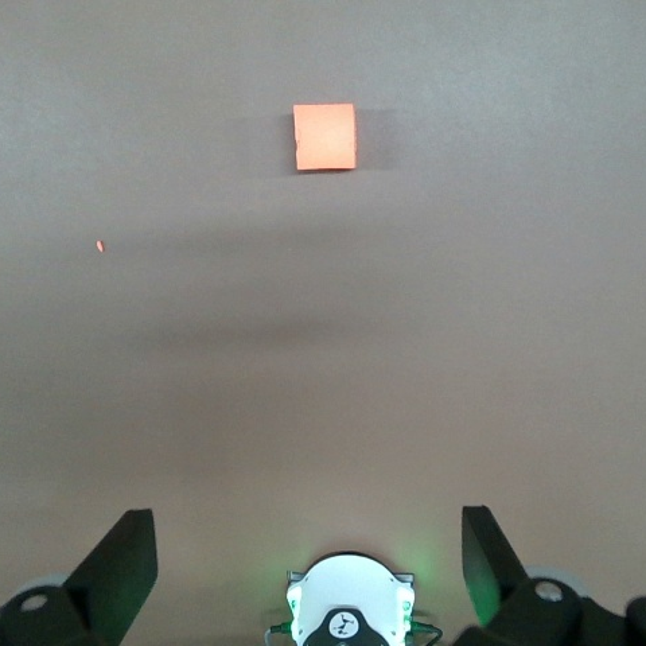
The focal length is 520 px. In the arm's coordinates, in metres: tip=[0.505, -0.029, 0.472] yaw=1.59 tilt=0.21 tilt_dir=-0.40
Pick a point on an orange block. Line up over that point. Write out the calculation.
Orange block: pixel (327, 124)
Spot straight below the gripper: (365, 251)
Offset right in the image ≈ -0.036 m
Offset up in the image ≈ 0.138 m
Image right, in the arm's axes = (cos(yaw), sin(yaw)) = (cos(1.59), sin(1.59)) = (-0.019, 1.000)
Image up, in the arm's axes = (-sin(yaw), cos(yaw)) = (-1.000, -0.019)
Move = offset right × image right + offset up × image up = -0.036 × (-0.019, 1.000) + 0.138 × (-1.000, -0.019) = (-0.137, -0.039) m
Goal = tip + move = (0.505, -0.029) + (-0.137, -0.039) = (0.368, -0.068) m
Distance to move = √((-0.137)² + (-0.039)²) = 0.142 m
Lined up to begin with (within 0.02 m)? 0.142 ≥ 0.02, so no
